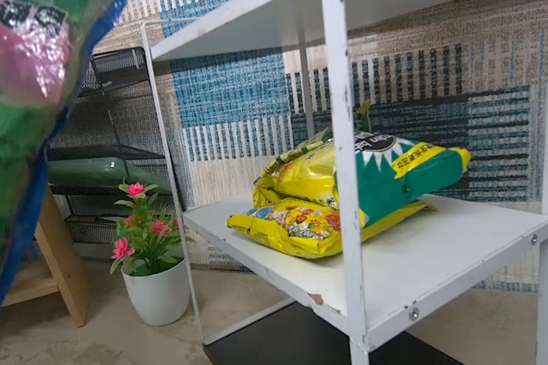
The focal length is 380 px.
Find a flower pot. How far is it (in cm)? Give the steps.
Location: (157, 292)
Opposite edges: (131, 300), (189, 290)
Size in the image = √((189 − 131)² + (300 − 290)²) = 59 px
True size ≈ 8.5 cm
Distance = focal length × true size / size in the image = 380 × 8.5 / 59 = 54.7 cm
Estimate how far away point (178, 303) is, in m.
0.569
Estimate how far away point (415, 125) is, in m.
0.555
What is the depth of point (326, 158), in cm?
29.8
